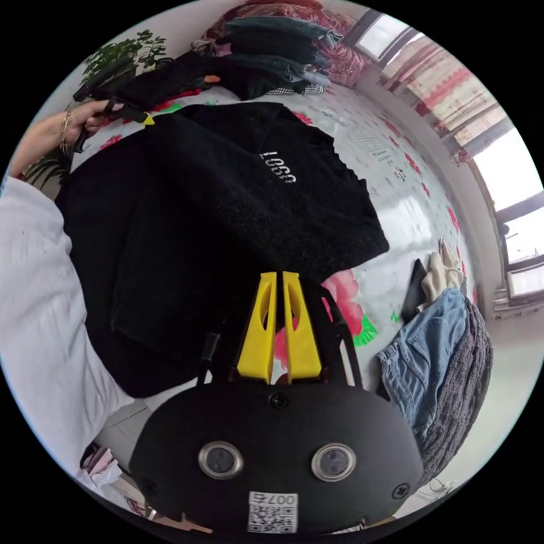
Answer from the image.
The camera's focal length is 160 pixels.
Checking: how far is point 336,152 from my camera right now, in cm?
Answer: 41.0
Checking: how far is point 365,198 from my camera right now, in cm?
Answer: 37.1
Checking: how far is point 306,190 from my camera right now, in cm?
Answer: 32.6
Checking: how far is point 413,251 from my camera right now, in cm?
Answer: 43.3
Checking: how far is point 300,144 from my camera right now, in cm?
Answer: 35.0
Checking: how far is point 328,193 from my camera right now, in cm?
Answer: 34.3
